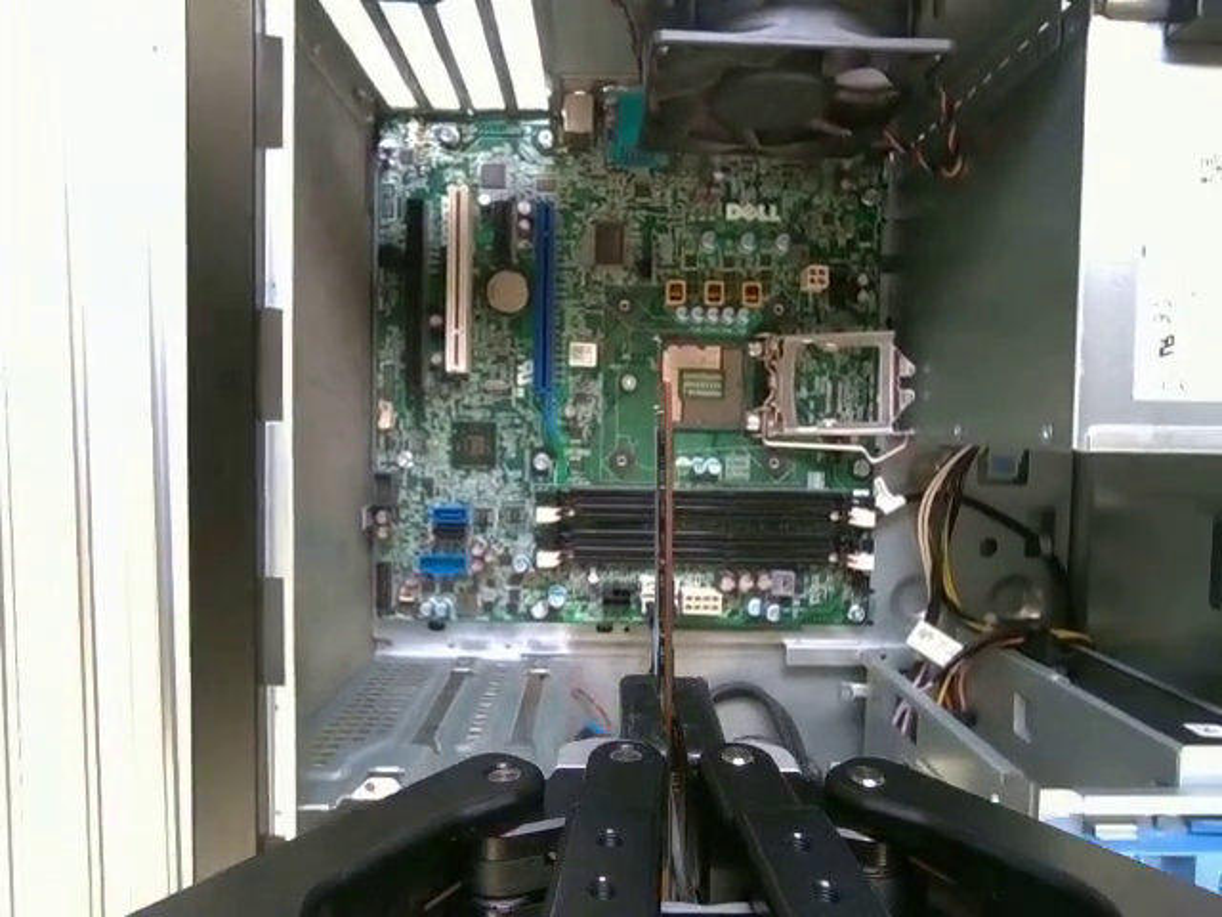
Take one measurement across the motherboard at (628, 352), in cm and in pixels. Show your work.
Actual size ≈ 24.3 cm
Endpoints: (619, 624), (638, 95)
Size in the image = √((638 − 619)² + (624 − 95)²) = 529 px
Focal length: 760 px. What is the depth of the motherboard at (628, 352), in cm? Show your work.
Depth = focal length × actual size ÷ size in the image = 760 × 24.3 ÷ 529 = 34.9 cm
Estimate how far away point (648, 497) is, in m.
0.364
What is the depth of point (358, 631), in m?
0.352
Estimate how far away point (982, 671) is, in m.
0.352
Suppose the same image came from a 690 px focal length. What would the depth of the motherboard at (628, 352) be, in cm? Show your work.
Depth = focal length × actual size ÷ size in the image = 690 × 24.3 ÷ 529 = 31.7 cm
